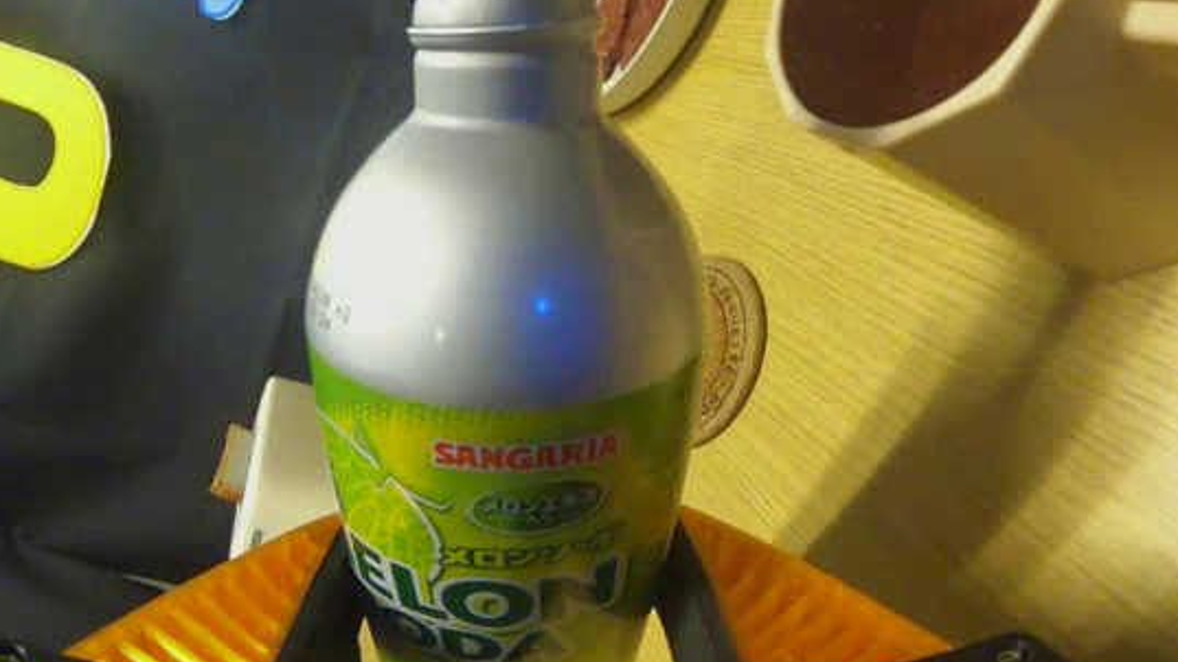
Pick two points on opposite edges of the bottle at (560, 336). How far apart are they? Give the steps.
Real span ≈ 5.4 cm
Edge pixels: (308, 336), (703, 336)
Apparent span = 703 - 308 = 395 px
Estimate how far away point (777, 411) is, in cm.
26.2
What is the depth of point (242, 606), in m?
0.099
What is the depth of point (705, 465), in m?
0.283
